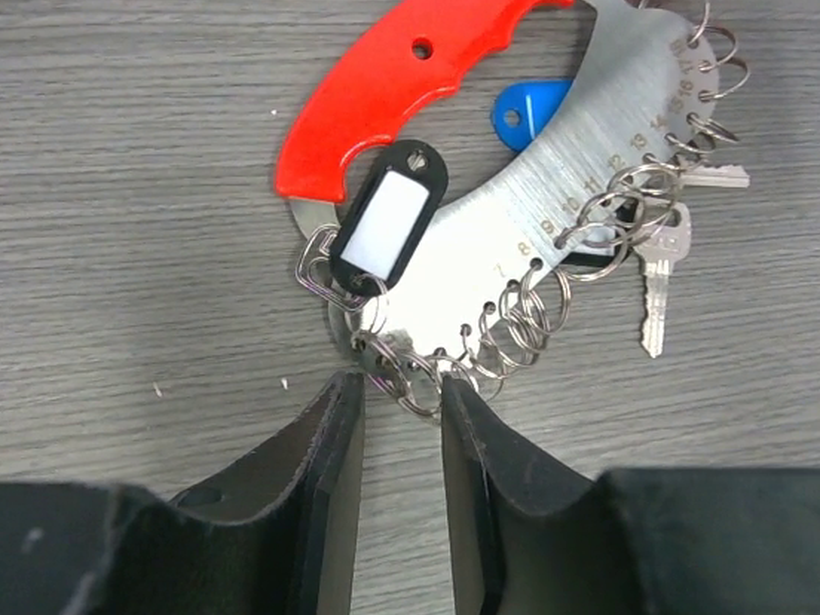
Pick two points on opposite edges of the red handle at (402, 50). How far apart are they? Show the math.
Real span ≈ 2.8 cm
Endpoints: (377, 21), (442, 96)
Span in pixels = √((442 - 377)² + (96 - 21)²) = 99 px
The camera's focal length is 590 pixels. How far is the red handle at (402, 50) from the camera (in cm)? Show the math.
Depth = focal length × real span / span in pixels = 590 × 2.8 / 99 = 16.7 cm
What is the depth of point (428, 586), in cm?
17.8
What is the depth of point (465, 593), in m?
0.098
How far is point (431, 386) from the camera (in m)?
0.178
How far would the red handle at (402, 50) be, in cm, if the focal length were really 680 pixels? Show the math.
Depth = focal length × real span / span in pixels = 680 × 2.8 / 99 = 19.2 cm
